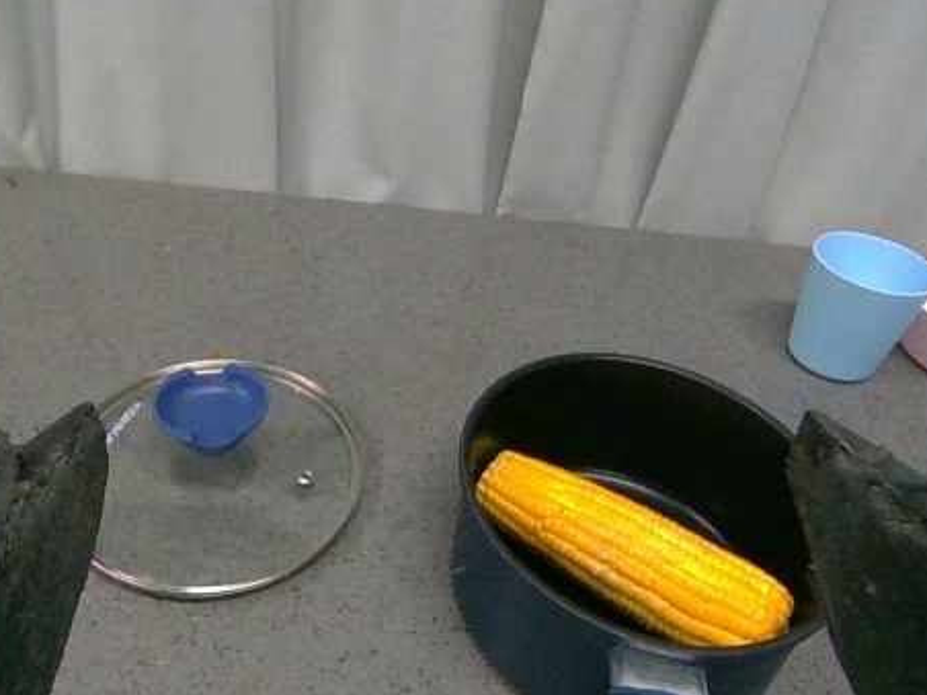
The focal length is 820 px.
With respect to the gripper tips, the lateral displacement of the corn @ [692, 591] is 12 centimetres right.
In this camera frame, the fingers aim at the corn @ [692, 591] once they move down.
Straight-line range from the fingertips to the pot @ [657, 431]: 37 centimetres.
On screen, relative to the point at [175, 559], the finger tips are higher.
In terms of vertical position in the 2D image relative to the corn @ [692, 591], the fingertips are further up.
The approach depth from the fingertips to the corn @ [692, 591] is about 15 centimetres.
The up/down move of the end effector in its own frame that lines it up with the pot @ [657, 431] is 22 centimetres down.
